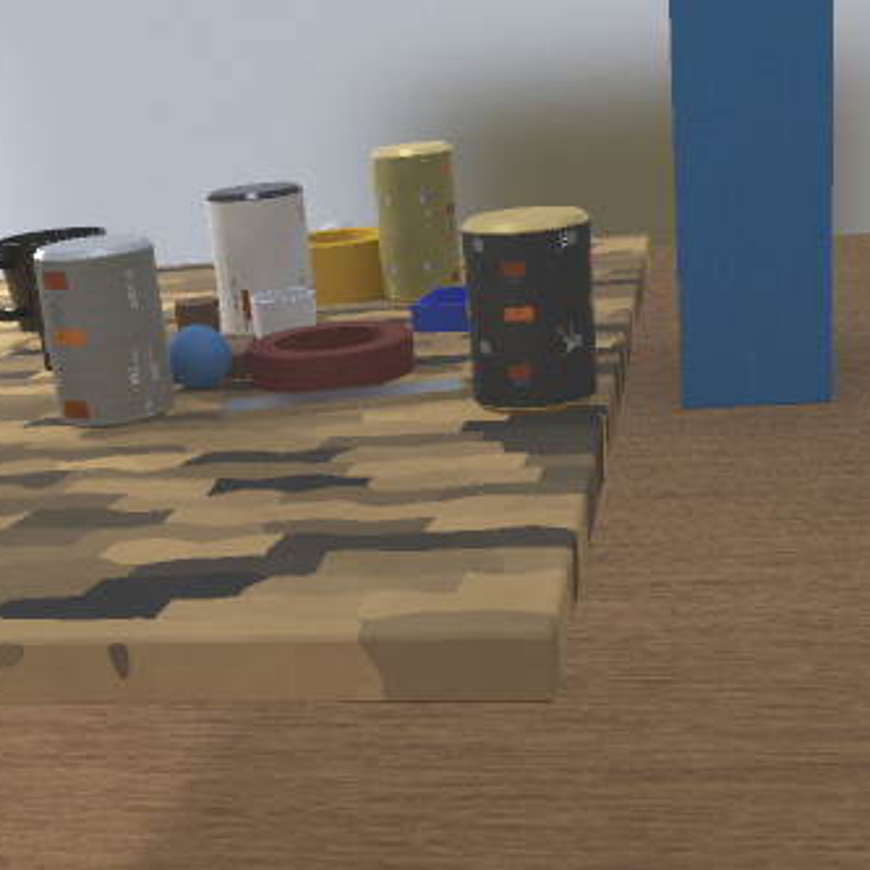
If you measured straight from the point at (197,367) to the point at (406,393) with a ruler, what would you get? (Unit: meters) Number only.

0.16

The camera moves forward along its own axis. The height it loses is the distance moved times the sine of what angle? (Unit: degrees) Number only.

15

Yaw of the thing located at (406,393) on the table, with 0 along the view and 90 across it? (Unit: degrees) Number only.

88

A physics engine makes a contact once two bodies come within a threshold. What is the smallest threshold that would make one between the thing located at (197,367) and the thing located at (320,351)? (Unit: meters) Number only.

0.01

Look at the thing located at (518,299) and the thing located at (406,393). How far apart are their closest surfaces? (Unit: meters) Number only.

0.01

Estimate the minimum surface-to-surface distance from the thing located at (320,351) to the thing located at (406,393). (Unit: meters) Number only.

0.02

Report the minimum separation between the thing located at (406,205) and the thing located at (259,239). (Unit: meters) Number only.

0.08

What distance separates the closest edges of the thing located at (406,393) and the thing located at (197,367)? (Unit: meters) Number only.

0.05

